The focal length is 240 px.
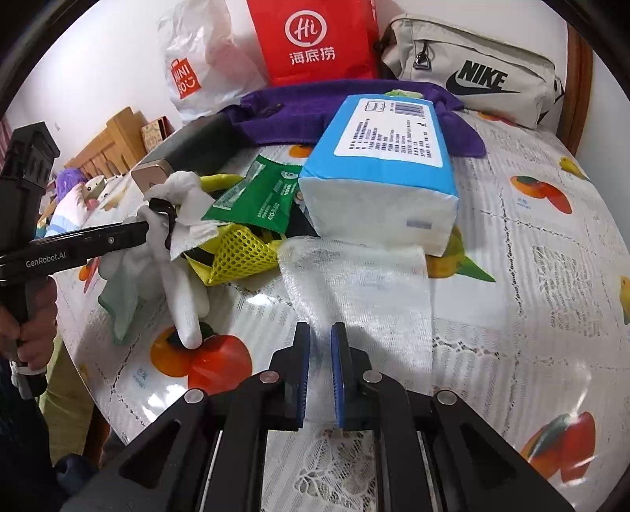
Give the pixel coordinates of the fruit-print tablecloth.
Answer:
[531, 276]

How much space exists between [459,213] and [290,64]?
0.457 metres

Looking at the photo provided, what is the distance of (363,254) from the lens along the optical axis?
0.504 ft

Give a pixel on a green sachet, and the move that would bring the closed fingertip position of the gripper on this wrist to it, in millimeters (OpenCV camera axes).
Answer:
(260, 197), offset (-45, -88, 39)

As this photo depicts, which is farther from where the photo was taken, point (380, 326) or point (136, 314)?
point (136, 314)

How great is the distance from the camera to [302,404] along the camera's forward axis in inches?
2.73

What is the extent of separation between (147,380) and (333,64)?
53.6 centimetres

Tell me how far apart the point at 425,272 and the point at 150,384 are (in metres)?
0.197

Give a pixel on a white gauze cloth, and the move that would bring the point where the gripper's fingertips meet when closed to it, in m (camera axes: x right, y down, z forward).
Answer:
[362,292], offset (0.023, -0.023, 0.010)

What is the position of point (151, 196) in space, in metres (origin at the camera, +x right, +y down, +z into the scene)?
(-0.123, -0.052, 0.140)

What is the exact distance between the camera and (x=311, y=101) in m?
0.365

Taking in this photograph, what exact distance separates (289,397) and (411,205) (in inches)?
4.21

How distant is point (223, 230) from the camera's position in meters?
0.137

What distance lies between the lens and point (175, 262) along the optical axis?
13.7cm

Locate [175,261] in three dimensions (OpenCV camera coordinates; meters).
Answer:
(-0.094, -0.004, 0.137)

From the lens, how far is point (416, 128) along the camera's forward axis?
140mm

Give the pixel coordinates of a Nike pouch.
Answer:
(472, 71)

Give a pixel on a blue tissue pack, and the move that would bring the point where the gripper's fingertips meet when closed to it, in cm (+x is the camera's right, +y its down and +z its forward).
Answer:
(378, 166), offset (3.0, -9.1, -1.0)

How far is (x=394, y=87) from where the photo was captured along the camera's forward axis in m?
0.319

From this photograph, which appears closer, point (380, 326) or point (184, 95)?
point (380, 326)

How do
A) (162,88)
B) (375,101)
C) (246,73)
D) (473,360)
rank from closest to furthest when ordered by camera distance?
(473,360) → (375,101) → (246,73) → (162,88)

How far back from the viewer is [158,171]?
191 mm
